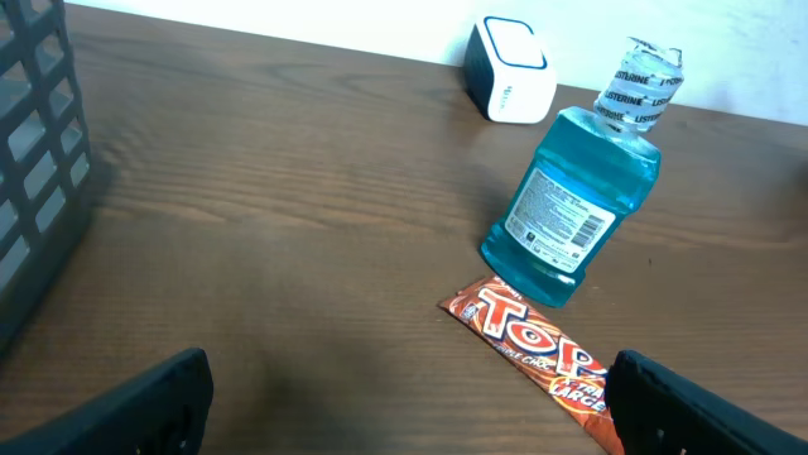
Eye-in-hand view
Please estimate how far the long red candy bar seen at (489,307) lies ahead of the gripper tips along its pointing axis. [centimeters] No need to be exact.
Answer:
16 cm forward.
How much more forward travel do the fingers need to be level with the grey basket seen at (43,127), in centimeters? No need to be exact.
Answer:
12 cm.
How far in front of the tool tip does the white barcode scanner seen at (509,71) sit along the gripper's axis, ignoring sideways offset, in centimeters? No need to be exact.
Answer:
About 43 cm.
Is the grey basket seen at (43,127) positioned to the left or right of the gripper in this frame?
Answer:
Left, that's it.
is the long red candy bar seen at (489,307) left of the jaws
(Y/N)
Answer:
N
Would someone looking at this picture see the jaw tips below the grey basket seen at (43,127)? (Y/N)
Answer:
Y.
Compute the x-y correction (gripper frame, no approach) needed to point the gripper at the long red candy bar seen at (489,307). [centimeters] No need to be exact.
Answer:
Go 6 cm right and 10 cm down.
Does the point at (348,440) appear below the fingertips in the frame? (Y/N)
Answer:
Y.
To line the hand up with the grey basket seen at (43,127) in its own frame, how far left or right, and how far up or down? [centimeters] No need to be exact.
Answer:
You'd move 17 cm left and 3 cm up.
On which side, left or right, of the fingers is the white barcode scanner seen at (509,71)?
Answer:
I'm going with right.
